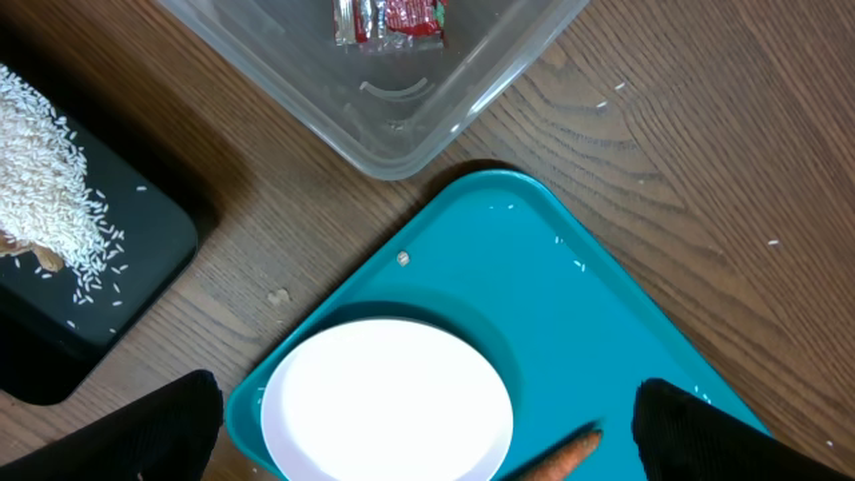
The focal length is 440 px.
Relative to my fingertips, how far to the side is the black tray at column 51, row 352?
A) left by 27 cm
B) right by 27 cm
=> A
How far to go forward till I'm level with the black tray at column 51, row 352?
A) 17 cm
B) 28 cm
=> A
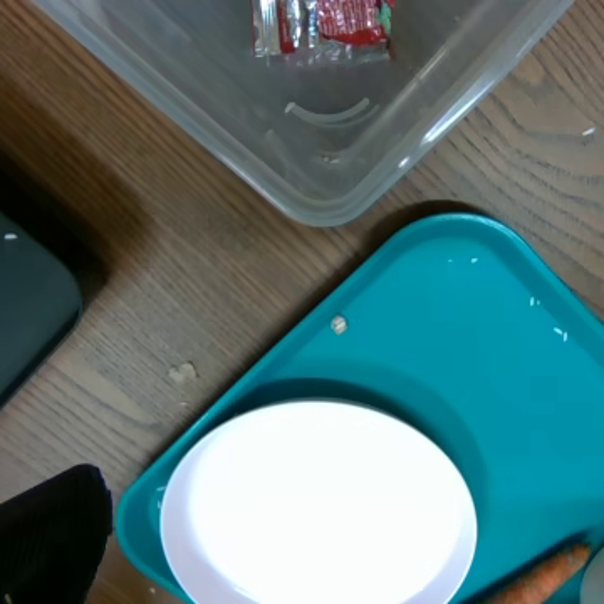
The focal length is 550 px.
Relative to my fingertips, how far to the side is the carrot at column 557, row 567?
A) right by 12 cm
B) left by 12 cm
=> A
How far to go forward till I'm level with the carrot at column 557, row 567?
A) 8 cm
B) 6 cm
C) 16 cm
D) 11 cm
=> C
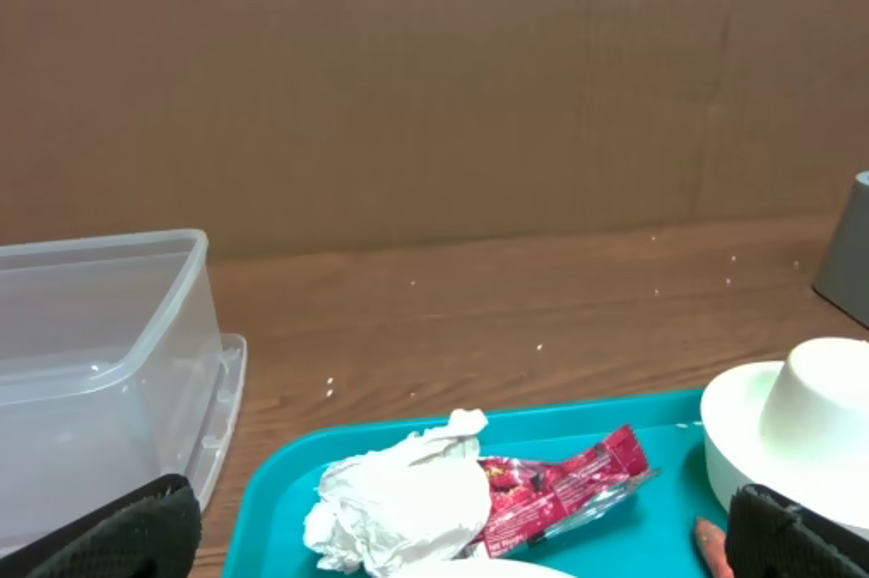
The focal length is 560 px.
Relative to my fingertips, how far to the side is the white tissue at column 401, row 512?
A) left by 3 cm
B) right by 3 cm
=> A
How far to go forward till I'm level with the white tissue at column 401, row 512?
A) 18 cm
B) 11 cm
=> B
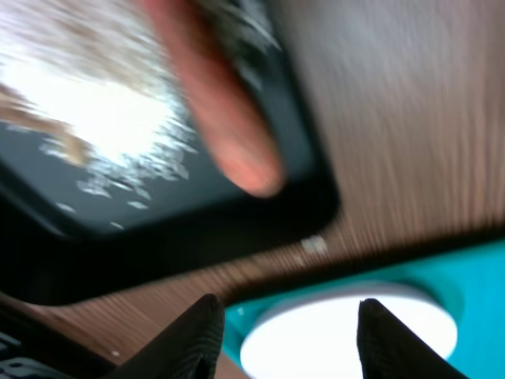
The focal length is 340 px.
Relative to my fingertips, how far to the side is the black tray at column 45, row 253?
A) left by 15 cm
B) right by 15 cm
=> A
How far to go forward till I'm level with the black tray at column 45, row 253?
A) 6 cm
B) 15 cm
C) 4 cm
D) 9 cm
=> D
